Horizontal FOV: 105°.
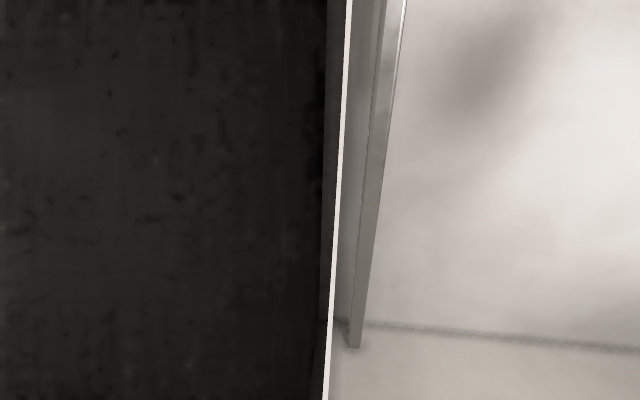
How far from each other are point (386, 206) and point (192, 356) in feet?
2.477

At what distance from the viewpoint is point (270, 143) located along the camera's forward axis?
20.6 cm

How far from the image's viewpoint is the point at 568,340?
971mm

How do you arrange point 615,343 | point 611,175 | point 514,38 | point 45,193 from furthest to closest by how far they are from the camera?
point 615,343 > point 611,175 > point 514,38 > point 45,193

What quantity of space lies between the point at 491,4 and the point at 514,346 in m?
1.150

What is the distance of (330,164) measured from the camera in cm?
77.1

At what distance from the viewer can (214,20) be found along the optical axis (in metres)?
0.110

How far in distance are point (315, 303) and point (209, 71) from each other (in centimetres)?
81.0

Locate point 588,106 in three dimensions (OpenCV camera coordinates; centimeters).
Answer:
(69.0, -24.0, 63.9)

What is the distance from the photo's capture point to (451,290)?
36.48 inches

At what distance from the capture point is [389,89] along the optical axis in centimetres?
56.1

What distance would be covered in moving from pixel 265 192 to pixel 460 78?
26.53 inches

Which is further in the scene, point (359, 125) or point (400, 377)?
point (400, 377)

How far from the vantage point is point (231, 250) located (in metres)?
0.143

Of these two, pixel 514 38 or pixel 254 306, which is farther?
pixel 514 38

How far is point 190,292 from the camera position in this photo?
105mm

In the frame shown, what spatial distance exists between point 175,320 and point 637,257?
1.292m

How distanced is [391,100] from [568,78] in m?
0.463

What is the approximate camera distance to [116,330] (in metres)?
0.070

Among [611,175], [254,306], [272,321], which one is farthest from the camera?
[611,175]

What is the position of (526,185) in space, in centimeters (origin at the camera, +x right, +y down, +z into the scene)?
(61.3, -4.3, 73.8)

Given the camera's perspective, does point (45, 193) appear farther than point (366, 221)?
No

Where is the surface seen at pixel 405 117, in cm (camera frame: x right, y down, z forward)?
(23.9, -23.0, 69.3)
